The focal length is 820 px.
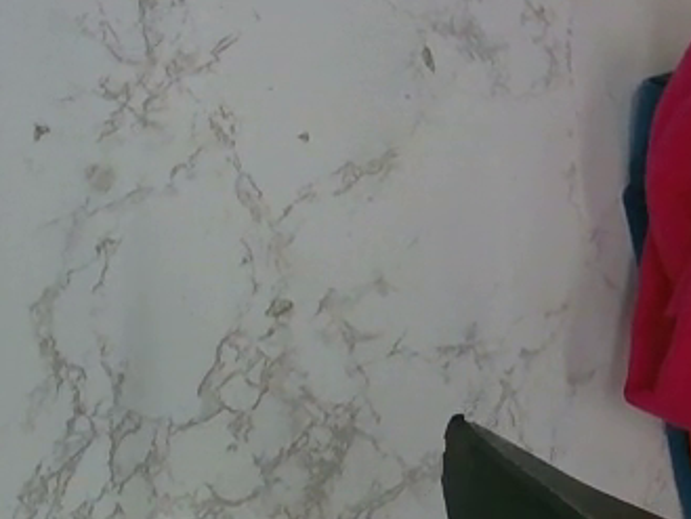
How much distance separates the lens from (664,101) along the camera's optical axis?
41.6cm

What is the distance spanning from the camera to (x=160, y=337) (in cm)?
33.6

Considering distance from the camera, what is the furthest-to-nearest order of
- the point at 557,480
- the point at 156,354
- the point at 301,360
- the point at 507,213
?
the point at 507,213 > the point at 301,360 > the point at 156,354 > the point at 557,480

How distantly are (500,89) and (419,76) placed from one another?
45 millimetres

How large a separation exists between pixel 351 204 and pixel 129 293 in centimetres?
11.2

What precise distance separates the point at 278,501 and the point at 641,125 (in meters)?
0.270

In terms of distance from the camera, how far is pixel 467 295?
39.6cm

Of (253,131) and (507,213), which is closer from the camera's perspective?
(253,131)

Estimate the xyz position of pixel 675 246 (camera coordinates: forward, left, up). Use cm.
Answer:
(39.0, -14.4, 0.5)

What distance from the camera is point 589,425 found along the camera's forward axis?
401mm

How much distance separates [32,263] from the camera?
324mm

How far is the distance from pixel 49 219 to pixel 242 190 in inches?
3.39

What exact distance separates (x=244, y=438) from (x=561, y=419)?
0.153 metres

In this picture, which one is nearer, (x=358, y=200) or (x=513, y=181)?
(x=358, y=200)

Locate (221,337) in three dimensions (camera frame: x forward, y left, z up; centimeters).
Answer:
(34.6, 5.3, -3.3)

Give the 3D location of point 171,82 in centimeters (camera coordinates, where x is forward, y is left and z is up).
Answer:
(36.8, 7.9, 7.9)

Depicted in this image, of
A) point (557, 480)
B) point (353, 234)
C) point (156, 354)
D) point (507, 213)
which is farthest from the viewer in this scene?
point (507, 213)

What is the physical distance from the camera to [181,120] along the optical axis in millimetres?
365

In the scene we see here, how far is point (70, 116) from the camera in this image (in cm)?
34.7

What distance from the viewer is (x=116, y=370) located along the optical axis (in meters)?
0.326

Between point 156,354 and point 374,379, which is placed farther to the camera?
point 374,379

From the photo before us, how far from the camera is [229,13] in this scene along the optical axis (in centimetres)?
38.8

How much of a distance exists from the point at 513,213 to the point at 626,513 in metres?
0.319
